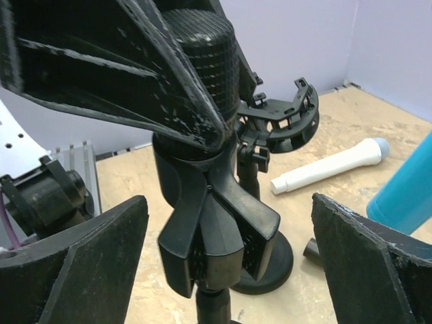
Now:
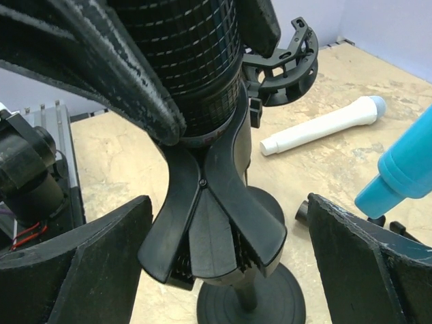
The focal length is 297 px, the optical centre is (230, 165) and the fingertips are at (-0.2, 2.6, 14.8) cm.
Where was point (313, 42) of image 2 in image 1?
[314, 98]
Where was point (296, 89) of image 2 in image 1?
[300, 138]
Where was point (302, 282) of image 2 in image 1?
[310, 317]
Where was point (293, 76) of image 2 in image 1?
[297, 128]
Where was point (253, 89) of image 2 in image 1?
[262, 138]
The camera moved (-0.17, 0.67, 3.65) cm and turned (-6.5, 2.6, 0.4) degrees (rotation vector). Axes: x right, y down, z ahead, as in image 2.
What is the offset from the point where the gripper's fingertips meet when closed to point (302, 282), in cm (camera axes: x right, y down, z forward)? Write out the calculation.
Match in image 1: (310, 317)
Lens distortion: small
Without the rotation = (310, 317) rotated by (6.5, -2.6, -0.4) degrees = (293, 275)
Disparity in x = 293 - 302 = -9 px, too small to triangulate
Depth ≈ 33.4 cm
Right of the camera = (x - centre x) × depth / focal length = (302 - 230) × 33.4 / 297 = 8.1 cm
Down from the camera = (y - centre y) × depth / focal length = (282 - 165) × 33.4 / 297 = 13.2 cm
Offset = (right, down, depth) - fingertips = (8.1, 13.2, 33.4) - (-0.2, 2.6, 14.8) = (8.3, 10.6, 18.6) cm
Would the fingertips close on that exact spot? no
